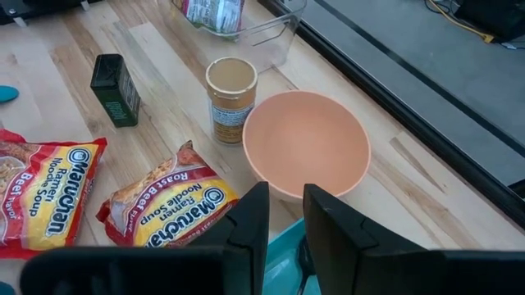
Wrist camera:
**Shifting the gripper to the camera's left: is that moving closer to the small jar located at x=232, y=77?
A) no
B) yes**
B) yes

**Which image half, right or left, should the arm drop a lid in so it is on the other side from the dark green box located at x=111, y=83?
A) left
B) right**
B) right

